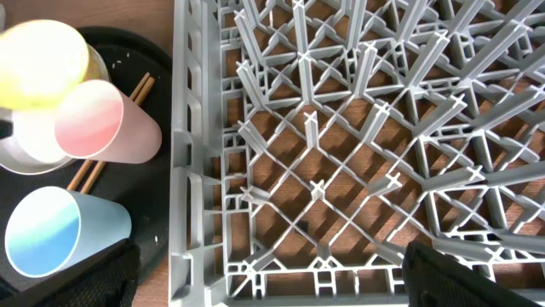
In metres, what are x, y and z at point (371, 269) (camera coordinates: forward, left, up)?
(0.261, -0.097, -0.111)

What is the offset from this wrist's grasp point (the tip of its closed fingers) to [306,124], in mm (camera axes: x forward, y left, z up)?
(118, -28, 56)

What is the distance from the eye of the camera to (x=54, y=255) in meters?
0.264

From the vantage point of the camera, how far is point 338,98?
0.300m

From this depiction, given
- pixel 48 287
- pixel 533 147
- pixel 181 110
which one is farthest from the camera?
pixel 533 147

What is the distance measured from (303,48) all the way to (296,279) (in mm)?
238

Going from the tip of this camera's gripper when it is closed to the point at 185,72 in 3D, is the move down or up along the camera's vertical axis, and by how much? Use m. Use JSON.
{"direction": "up", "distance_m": 0.104}

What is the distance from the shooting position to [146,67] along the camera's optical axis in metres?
0.361

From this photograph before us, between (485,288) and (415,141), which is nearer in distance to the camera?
(485,288)

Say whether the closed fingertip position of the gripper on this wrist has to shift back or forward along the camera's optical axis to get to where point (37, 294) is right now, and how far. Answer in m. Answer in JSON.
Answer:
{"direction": "back", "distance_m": 0.036}

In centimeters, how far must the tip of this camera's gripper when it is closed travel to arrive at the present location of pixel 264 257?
18.2

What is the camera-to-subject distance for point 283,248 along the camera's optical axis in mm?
283

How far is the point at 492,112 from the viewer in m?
0.233

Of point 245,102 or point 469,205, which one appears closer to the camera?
point 469,205

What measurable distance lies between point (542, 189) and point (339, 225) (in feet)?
0.600

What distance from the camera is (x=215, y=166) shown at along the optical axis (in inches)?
11.91

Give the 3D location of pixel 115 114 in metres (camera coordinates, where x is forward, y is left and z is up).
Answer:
(0.298, 0.168, 0.041)

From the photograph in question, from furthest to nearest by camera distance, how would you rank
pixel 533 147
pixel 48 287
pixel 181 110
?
pixel 533 147, pixel 181 110, pixel 48 287

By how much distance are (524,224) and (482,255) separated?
0.077 m

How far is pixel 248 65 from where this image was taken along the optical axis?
9.29 inches

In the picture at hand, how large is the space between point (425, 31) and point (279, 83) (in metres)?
0.168

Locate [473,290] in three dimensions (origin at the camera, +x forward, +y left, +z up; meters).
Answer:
(0.063, -0.047, -0.032)

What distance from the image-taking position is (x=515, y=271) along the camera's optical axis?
244 millimetres

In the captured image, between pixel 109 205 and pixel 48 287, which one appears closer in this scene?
pixel 48 287

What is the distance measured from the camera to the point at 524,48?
0.276 m

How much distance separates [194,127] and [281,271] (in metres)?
0.158

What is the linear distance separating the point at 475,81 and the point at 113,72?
427 millimetres
